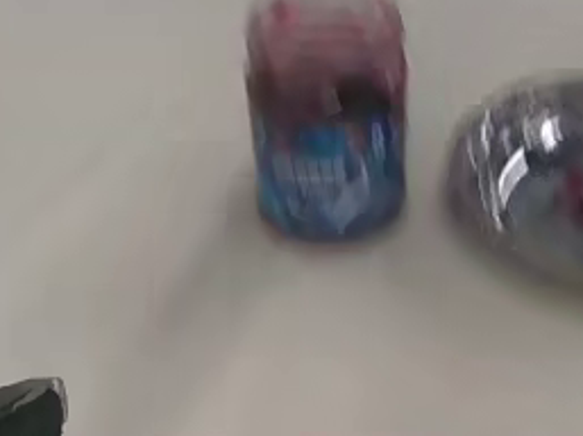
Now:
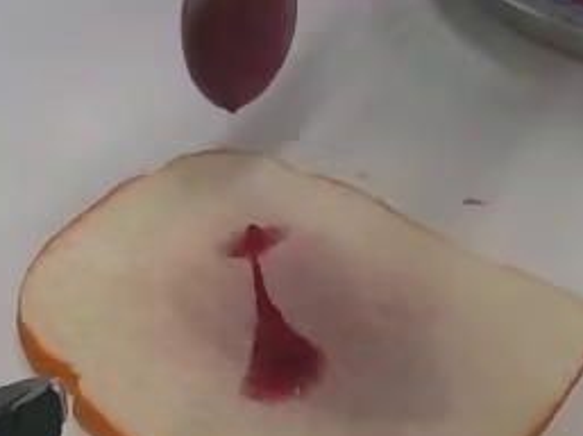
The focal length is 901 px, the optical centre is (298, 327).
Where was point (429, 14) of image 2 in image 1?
[450, 268]
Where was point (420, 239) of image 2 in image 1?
out of view
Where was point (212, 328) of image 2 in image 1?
out of view
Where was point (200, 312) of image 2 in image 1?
out of view
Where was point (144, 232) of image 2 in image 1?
out of view
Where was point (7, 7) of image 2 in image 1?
out of view
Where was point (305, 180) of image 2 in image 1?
out of view
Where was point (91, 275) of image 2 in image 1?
out of view
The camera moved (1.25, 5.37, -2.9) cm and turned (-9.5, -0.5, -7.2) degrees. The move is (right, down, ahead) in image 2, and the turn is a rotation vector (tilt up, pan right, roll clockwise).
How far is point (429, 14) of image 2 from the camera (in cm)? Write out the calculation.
In image 1: (450, 268)
Lens distortion: small
Corrected for the turn = (450, 268) rotated by (9.5, 0.5, 7.2) degrees = (478, 136)
Disparity in y = 136 - 14 = 122 px
Pixels from centre = 136 - 327 = -191 px
Depth = (focal length * move down - pixels from centre * move ahead) / disparity = (901 * 5.37 - (-191) * (-2.9)) / 122 = (4838.37 - 553.9) / 122 = 4284.47 / 122 = 35.1 cm
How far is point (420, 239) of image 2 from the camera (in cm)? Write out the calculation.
In image 1: out of view, so can't triangulate
Depth ≈ 24.9 cm
